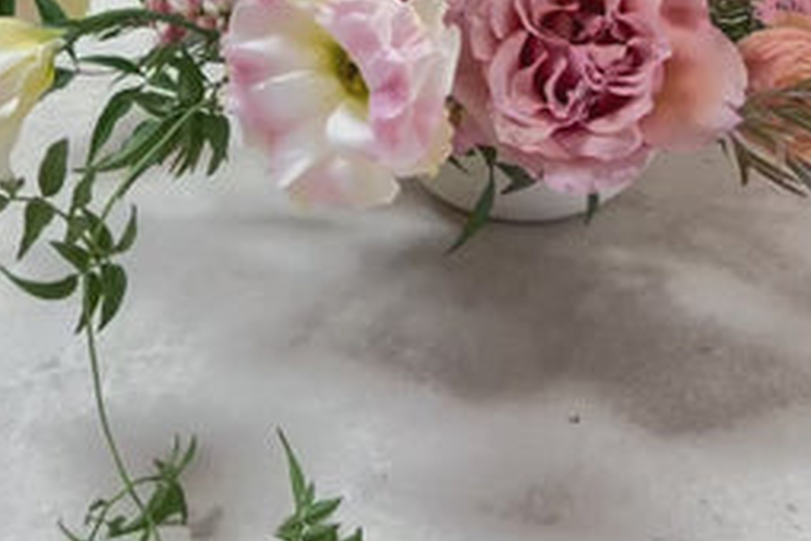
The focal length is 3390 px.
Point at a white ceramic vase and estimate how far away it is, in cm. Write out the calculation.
Location: (504, 205)
Opposite edges: (421, 179), (612, 198)
Size in the image = √((612 - 421)² + (198 - 179)²) = 192 px
Actual size ≈ 6.9 cm
Distance = focal length · actual size / size in the image = 3390 · 6.9 / 192 = 121.8 cm
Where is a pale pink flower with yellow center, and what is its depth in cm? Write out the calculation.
Location: (341, 87)
Opposite edges: (240, 1), (437, 167)
Size in the image = √((437 - 240)² + (167 - 1)²) = 258 px
Actual size ≈ 7.6 cm
Distance = focal length · actual size / size in the image = 3390 · 7.6 / 258 = 99.9 cm
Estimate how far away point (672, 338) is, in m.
1.159
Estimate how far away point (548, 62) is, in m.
1.064
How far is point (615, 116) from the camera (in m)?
1.051
